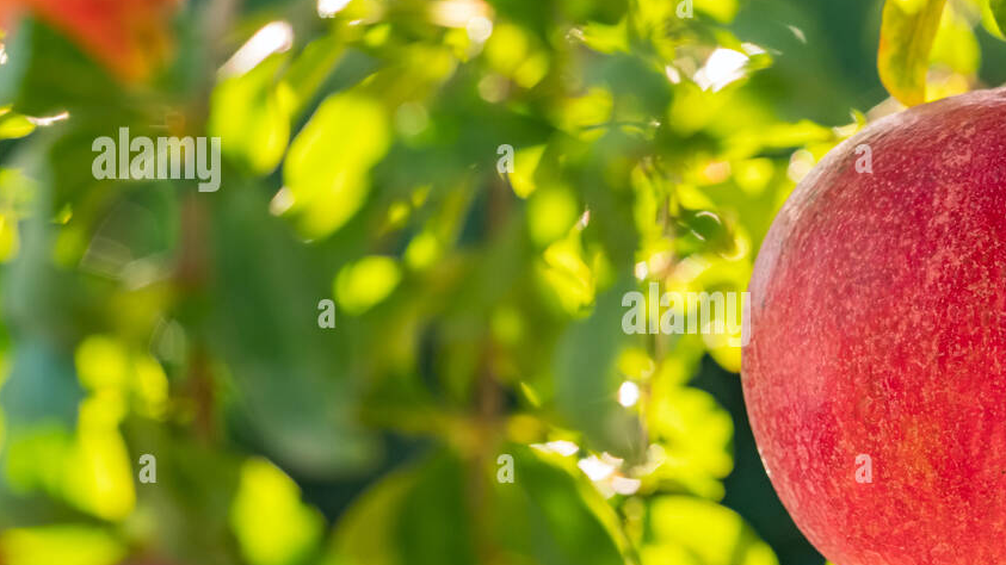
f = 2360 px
Under 190mm from the camera, the green leaf at (282, 341)? True or false?
false
what is distance of the point at (853, 533) to the camera
In millimetres, please. A rough figure will do. Tell me briefly.
Around 351mm.
At what distance from the camera does the point at (301, 387) appear, in millimetres? A rough figure will do. Answer in a sentence.
It's 368mm away.
Checking: how far is the point at (938, 141) from my camera right now, in millimetres? A rough figure will do. Answer in a sentence.
The point at (938, 141) sits about 348mm away.
The point at (246, 272) is less than 270mm from camera, true? True or false?
false
